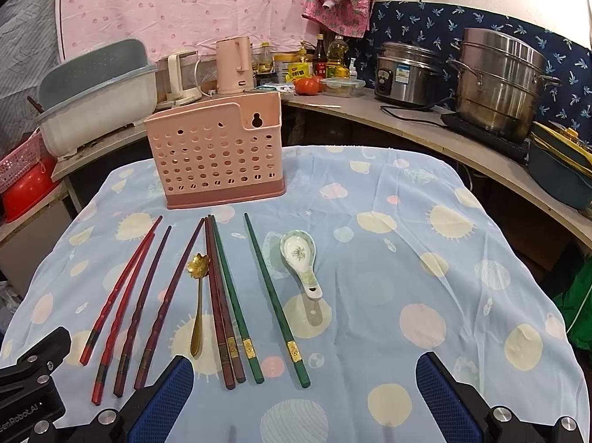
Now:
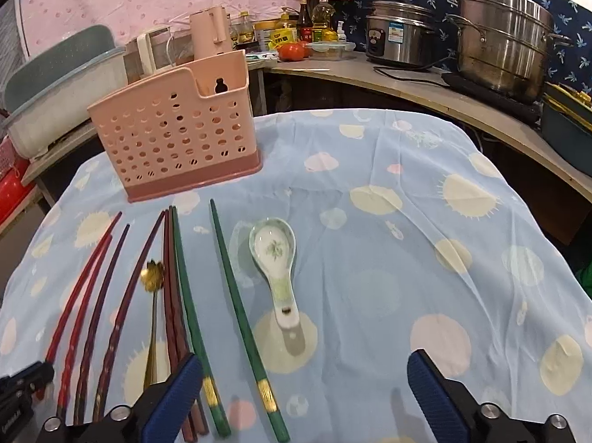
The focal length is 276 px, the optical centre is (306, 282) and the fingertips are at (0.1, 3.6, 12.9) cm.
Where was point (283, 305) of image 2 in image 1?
[310, 286]
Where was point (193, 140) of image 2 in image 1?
[233, 163]
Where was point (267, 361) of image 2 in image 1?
[293, 329]
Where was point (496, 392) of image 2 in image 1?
[466, 361]
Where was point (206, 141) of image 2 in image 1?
[243, 165]
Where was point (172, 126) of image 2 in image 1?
[218, 149]
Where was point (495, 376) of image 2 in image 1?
[465, 349]
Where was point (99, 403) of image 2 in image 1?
[146, 359]
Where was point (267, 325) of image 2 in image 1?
[294, 305]
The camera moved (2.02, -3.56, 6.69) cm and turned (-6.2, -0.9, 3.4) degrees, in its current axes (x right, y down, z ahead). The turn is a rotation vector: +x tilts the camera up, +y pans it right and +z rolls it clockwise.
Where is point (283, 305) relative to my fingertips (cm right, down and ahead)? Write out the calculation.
Match in image 1: (310, 286)
Lens distortion: small
With the camera's turn undone = (310, 286) rotated by (6.2, 0.9, -3.4) degrees = (314, 256)
Disparity in y = 256 - 305 = -49 px
Pixels from centre = 256 - 282 = -26 px
Depth = (focal length · move down - pixels from centre · move ahead) / disparity = (276 · (-3.56) - (-26) · 6.69) / (-49) = (-982.56 - (-173.94)) / (-49) = -808.62 / (-49) = 16.5 cm
Right of the camera = (x - centre x) · depth / focal length = (283 - 306) · 16.5 / 276 = -1.4 cm
Down from the camera = (y - centre y) · depth / focal length = (305 - 282) · 16.5 / 276 = 1.4 cm
From the fingertips = (right, down, depth) - fingertips = (-1.4, 1.4, 16.5) - (0.1, 3.6, 12.9) = (-1.5, -2.2, 3.6) cm
Would the fingertips close on that exact spot? no
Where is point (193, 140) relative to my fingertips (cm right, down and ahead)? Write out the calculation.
Match in image 1: (233, 163)
Lens distortion: too large to triangulate
Estimated depth ≈ 25.1 cm
Right of the camera ≈ -12.1 cm
Down from the camera ≈ -15.3 cm
From the fingertips = (right, down, depth) - fingertips = (-12.1, -15.3, 25.1) - (0.1, 3.6, 12.9) = (-12.2, -18.9, 12.2) cm
Would the fingertips close on that exact spot? no
